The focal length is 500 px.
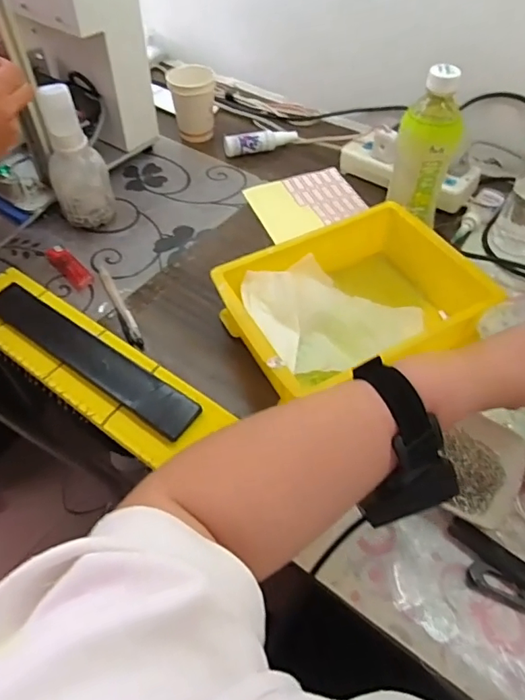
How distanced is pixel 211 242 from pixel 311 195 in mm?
165

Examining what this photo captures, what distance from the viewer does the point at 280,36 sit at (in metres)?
0.78

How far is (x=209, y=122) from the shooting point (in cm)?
75.9

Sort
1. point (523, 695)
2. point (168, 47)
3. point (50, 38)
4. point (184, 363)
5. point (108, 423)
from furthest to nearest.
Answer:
point (168, 47) > point (50, 38) > point (184, 363) > point (108, 423) > point (523, 695)

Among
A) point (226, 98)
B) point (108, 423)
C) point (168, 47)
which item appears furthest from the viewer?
point (168, 47)

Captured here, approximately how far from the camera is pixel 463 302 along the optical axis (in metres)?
0.54

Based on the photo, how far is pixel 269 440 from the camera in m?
0.31

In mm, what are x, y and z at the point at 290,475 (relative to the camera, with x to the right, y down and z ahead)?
(17, 73, 312)

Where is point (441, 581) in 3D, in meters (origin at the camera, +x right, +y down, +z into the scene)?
(0.139, 0.178, 0.416)

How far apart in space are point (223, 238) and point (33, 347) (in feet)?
0.86

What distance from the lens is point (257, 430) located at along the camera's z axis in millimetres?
314

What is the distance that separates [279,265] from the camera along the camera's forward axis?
1.736 ft

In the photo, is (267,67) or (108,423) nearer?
(108,423)

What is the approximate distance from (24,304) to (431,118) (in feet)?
1.56

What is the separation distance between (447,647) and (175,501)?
245 millimetres

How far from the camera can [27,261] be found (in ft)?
2.03

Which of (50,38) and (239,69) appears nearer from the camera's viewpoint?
(50,38)

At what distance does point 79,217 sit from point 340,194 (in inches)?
13.82

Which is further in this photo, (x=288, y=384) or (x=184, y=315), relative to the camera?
(x=184, y=315)

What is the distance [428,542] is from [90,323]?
0.39 m

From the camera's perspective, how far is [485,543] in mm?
420

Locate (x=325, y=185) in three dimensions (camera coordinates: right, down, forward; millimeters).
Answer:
(91, -239, 703)

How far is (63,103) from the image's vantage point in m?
0.54
